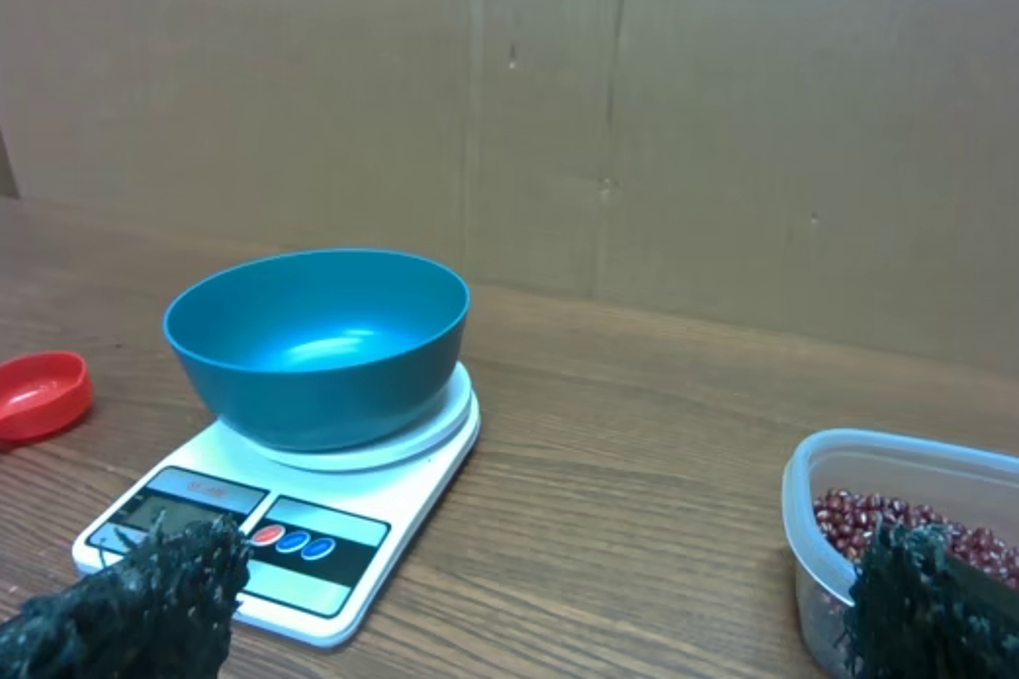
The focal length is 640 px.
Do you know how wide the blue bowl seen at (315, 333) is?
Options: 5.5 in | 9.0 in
5.5 in

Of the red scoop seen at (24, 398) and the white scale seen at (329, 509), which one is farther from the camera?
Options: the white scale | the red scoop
the red scoop

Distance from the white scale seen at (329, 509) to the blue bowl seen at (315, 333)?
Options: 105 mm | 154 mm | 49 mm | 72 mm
154 mm

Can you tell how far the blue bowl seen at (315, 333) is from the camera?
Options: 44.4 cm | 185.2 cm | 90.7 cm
44.4 cm

